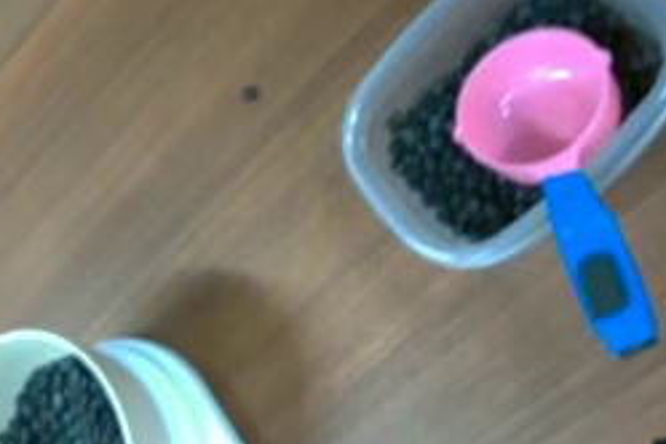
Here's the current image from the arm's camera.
Question: How much jaw opening does the pink scoop near (x=538, y=94) require?
[a] 7.5 cm
[b] 2.7 cm
[c] 4.5 cm
Answer: [a]

